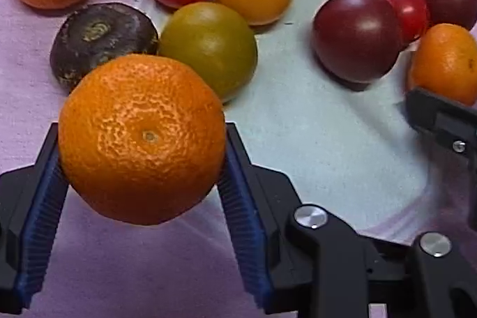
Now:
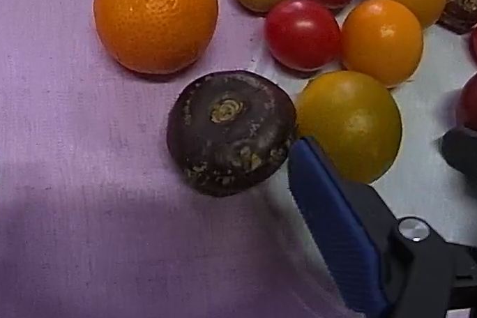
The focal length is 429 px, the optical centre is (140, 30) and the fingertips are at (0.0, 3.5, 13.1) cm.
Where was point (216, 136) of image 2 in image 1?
[83, 49]
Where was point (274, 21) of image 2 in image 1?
out of view
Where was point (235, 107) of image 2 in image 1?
[104, 29]
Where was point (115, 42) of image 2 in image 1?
out of view
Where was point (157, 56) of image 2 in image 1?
out of view
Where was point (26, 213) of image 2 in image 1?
out of view
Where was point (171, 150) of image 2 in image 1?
[51, 65]
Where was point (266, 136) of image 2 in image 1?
[124, 49]
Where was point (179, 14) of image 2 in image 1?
out of view
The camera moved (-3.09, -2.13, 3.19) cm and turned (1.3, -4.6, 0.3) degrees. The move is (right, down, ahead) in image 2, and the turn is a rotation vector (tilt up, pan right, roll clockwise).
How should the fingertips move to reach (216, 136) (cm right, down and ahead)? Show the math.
Same point in image 1: (83, 49)
Lens distortion: small
Corrected for the turn = (83, 49) rotated by (-1.3, 4.6, -0.3) degrees = (118, 59)
Parallax in x = 118 - 216 = -98 px
Pixels from centre = 118 - 140 = -22 px
Depth = (focal length * move right - pixels from centre * move ahead) / parallax = (429 * (-3.09) - (-22) * 3.19) / (-98) = (-1325.61 - (-70.18)) / (-98) = -1255.43 / (-98) = 12.8 cm
Right of the camera ~ 2.4 cm
Down from the camera ~ 3.3 cm
From the fingertips = (right, down, depth) - fingertips = (2.4, 3.3, 12.8) - (0.0, 3.5, 13.1) = (2.4, -0.2, -0.3) cm
Would closing now pinch that exact spot? maybe
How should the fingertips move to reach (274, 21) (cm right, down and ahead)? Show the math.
Same point in image 1: out of view, so can't triangulate
Depth by eye ~ 15.4 cm
Right of the camera ~ 5.0 cm
Down from the camera ~ -0.3 cm
From the fingertips = (right, down, depth) - fingertips = (5.0, -0.3, 15.4) - (0.0, 3.5, 13.1) = (5.0, -3.8, 2.3) cm
Would closing now pinch that exact spot? no
